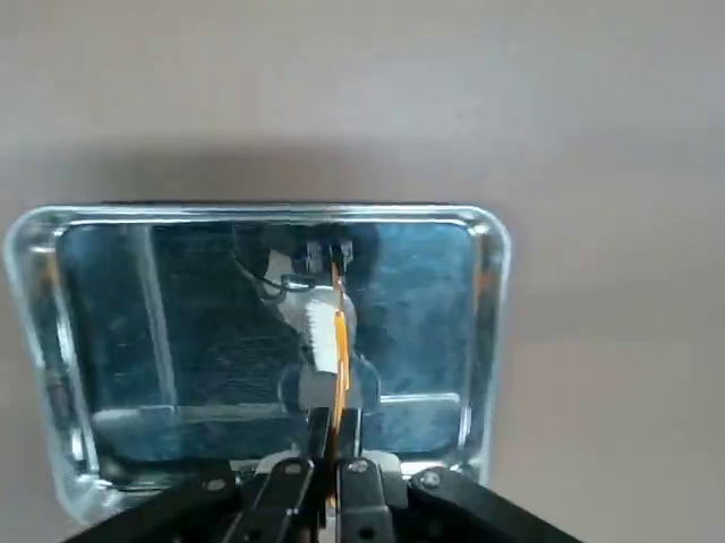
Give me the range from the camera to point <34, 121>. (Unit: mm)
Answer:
Roughly 227 millimetres from the viewpoint.
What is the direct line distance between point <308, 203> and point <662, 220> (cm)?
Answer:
Looks like 21.4 centimetres.
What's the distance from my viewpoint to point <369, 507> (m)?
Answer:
Maybe 0.086 metres.
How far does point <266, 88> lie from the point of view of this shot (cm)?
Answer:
About 23.1 centimetres from the camera.
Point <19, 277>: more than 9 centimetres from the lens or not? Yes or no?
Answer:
yes
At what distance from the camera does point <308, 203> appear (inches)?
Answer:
About 9.8 inches.
